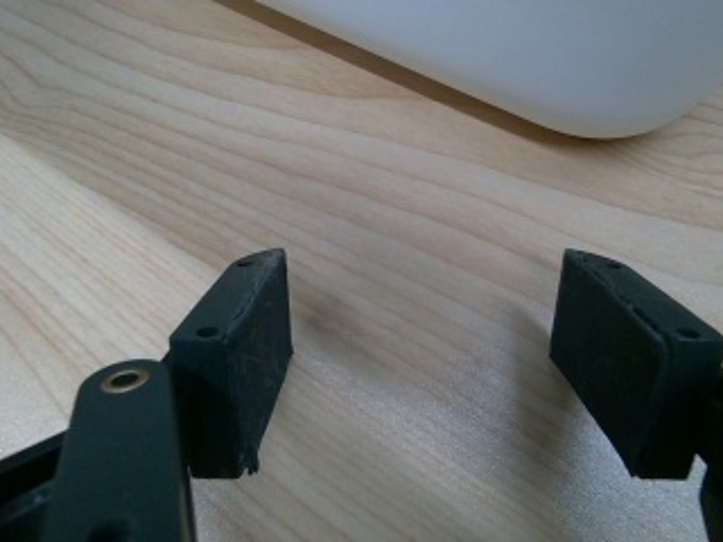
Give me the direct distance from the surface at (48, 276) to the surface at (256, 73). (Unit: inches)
Approximately 3.2 inches

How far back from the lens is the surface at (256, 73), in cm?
Approximately 15.1 centimeters

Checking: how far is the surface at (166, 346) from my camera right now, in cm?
Approximately 10.8 centimeters

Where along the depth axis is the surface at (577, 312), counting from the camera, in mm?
Approximately 84 millimeters

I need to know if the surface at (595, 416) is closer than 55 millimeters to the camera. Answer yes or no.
No

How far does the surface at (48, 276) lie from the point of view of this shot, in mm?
Approximately 118 millimeters

